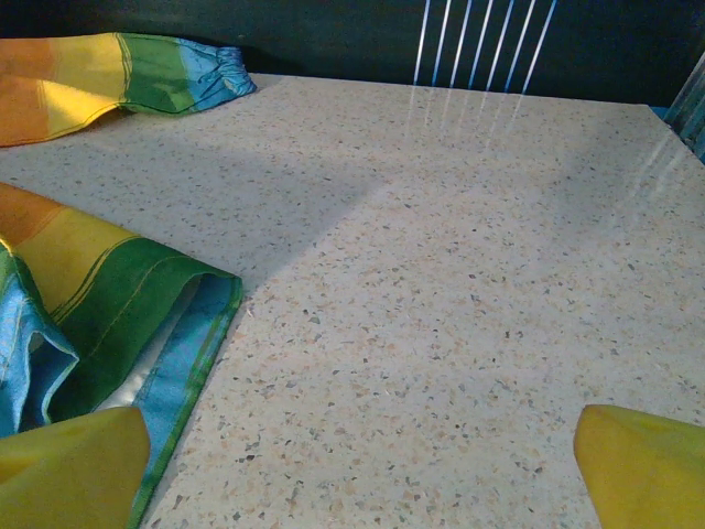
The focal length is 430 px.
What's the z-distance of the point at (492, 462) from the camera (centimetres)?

16.7 cm

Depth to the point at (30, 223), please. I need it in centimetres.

22.4 cm

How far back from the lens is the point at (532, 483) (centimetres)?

16.3 cm

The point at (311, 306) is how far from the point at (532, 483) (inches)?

4.8 in

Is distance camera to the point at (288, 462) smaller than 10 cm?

no

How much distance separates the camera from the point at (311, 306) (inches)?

8.4 in

